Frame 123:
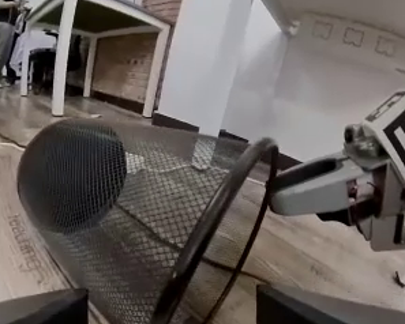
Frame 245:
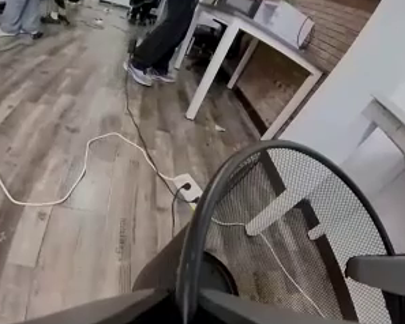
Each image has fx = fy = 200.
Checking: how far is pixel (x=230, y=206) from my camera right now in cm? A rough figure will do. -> ~104 centimeters.
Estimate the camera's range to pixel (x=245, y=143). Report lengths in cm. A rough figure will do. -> ~164 centimeters.
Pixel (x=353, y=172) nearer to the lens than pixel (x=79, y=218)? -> No.
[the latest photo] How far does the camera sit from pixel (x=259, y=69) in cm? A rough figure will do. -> ~213 centimeters.
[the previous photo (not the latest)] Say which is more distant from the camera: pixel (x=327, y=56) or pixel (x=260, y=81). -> Pixel (x=260, y=81).
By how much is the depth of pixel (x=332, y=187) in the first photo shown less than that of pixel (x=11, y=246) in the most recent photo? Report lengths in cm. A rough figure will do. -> 26 centimeters.
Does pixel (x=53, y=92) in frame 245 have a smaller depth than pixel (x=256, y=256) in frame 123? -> No.
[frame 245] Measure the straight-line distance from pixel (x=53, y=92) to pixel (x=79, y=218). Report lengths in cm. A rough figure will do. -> ~91 centimeters.
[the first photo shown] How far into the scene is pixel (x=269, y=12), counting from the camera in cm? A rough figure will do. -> ~81 centimeters.
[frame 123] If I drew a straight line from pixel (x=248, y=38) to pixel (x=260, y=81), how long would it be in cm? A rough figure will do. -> ~26 centimeters.
